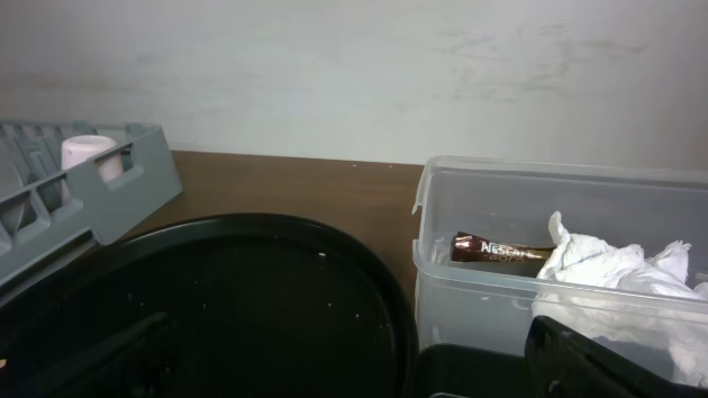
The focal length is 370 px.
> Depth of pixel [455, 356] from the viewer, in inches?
9.6
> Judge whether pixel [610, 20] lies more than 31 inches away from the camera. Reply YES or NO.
NO
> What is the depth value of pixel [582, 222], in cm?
36.6
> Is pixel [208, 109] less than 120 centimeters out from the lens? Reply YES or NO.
YES
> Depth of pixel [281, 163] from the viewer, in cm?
64.7
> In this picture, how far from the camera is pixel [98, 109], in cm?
71.0
